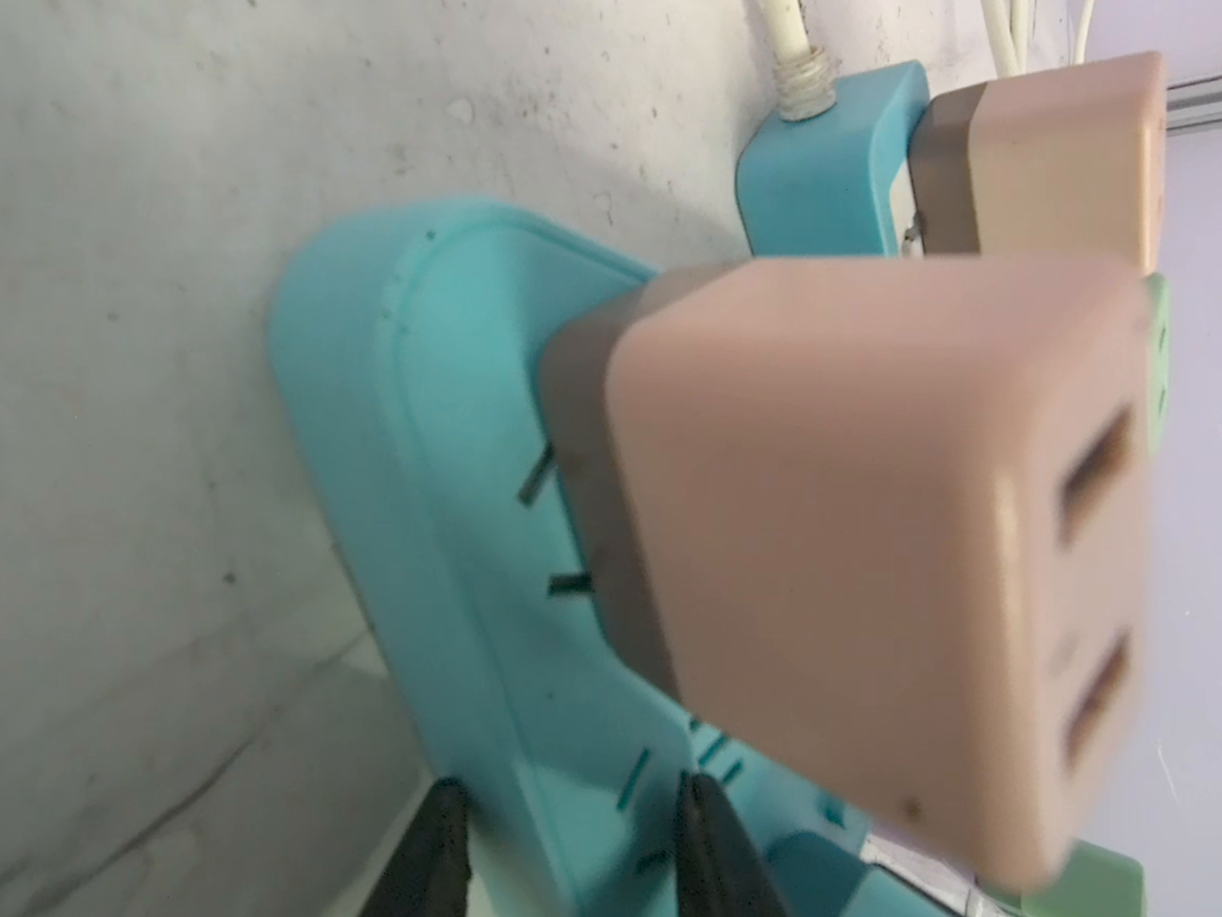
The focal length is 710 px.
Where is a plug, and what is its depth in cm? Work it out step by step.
Position in the image: (826, 185)
Edge pixels: (739, 160), (906, 158)
Apparent size = sqrt((906 - 739)^2 + (160 - 158)^2) = 167 px
Physical size ≈ 3.6 cm
Distance = focal length * physical size / apparent size = 710 * 3.6 / 167 = 15.3 cm
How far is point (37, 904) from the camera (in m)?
0.07
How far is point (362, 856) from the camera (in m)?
0.10
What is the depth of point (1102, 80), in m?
0.14
